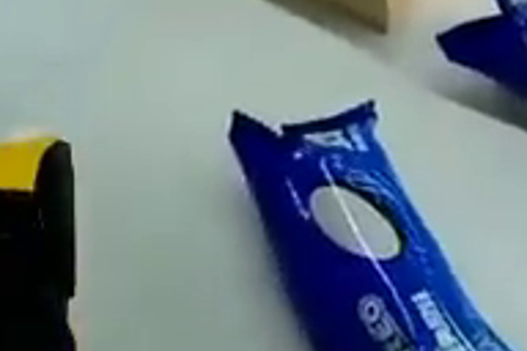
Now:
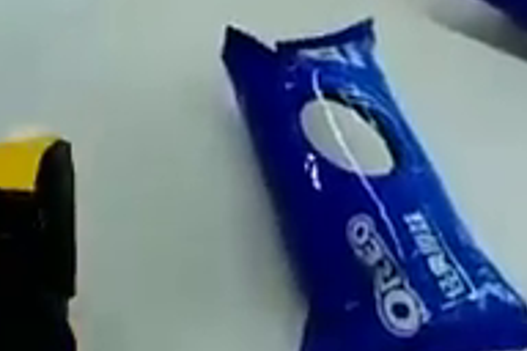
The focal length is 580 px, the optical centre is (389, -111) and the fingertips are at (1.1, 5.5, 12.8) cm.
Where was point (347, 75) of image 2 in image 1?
[354, 161]
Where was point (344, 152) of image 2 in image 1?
[356, 237]
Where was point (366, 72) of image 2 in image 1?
[371, 156]
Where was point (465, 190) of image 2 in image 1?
[467, 263]
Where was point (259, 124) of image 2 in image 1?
[269, 209]
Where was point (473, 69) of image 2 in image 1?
[471, 139]
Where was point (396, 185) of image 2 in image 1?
[403, 266]
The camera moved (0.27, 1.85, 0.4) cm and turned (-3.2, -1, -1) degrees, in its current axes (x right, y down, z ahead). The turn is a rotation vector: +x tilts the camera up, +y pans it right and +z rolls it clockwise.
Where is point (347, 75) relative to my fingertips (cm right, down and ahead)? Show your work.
In image 1: (354, 161)
Lens distortion: too large to triangulate
Depth by eye ≈ 15.5 cm
Right of the camera ≈ -1.2 cm
Down from the camera ≈ 5.2 cm
Offset = (right, down, depth) - fingertips = (-1.2, 5.2, 15.5) - (1.1, 5.5, 12.8) = (-2.3, -0.3, 2.7) cm
Is that point where the fingertips would close? no
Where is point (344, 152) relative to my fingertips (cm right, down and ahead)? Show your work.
In image 1: (356, 237)
Lens distortion: too large to triangulate
Depth by eye ≈ 13.3 cm
Right of the camera ≈ -1.1 cm
Down from the camera ≈ 6.5 cm
Offset = (right, down, depth) - fingertips = (-1.1, 6.5, 13.3) - (1.1, 5.5, 12.8) = (-2.2, 1.0, 0.5) cm
Is that point where the fingertips would close? maybe
